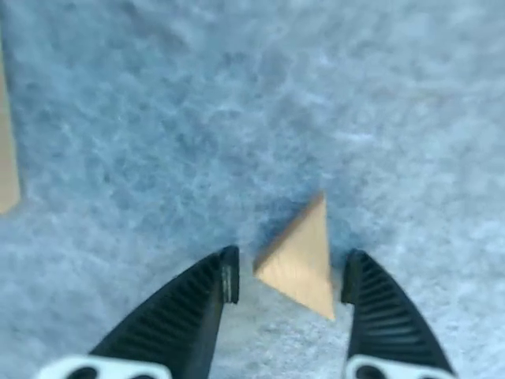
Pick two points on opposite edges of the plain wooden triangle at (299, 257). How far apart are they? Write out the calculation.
Real size: about 2.3 cm
Edges: (255, 261), (329, 255)
Size in pixels = sqrt((329 - 255)^2 + (261 - 255)^2) = 74 px
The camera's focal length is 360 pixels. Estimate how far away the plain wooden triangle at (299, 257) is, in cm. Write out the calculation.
Depth = focal length * real size / size in pixels = 360 * 2.3 / 74 = 11.2 cm
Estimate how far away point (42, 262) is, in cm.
12.3
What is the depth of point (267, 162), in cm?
10.1
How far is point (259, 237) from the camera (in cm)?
11.4
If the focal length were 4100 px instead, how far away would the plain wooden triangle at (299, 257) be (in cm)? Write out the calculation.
Depth = focal length * real size / size in pixels = 4100 * 2.3 / 74 = 127.4 cm
